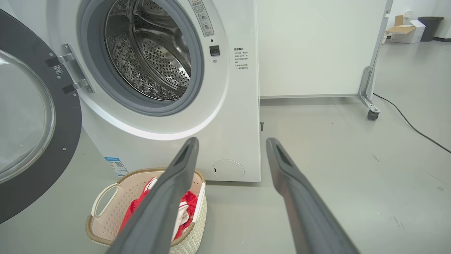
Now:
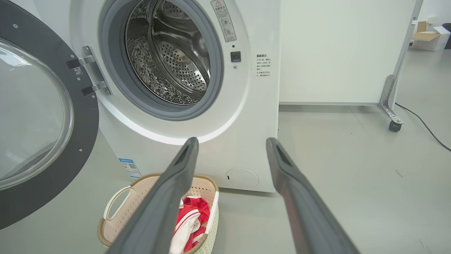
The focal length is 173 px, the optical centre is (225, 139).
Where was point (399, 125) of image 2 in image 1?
[376, 113]
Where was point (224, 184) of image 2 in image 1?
[211, 177]
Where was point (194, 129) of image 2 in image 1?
[178, 124]
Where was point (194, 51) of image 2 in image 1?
[177, 47]
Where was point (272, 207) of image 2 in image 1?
[258, 196]
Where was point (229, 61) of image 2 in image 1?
[208, 55]
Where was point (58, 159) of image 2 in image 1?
[41, 159]
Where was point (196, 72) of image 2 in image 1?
[180, 68]
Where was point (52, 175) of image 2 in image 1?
[36, 174]
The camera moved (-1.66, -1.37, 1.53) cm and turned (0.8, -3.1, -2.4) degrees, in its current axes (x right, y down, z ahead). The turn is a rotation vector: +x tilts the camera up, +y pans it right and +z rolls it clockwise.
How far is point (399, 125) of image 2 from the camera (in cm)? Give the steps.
Same point in image 1: (376, 113)
Lens distortion: too large to triangulate
Depth by eye ≈ 75.6 cm
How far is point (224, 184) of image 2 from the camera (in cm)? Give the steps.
Same point in image 1: (211, 177)
Lens distortion: small
With the camera's turn undone = (211, 177) rotated by (-0.8, 3.1, 2.4) degrees = (219, 179)
Disparity in x = 219 - 224 = -5 px, too small to triangulate
Depth by eye ≈ 58.7 cm
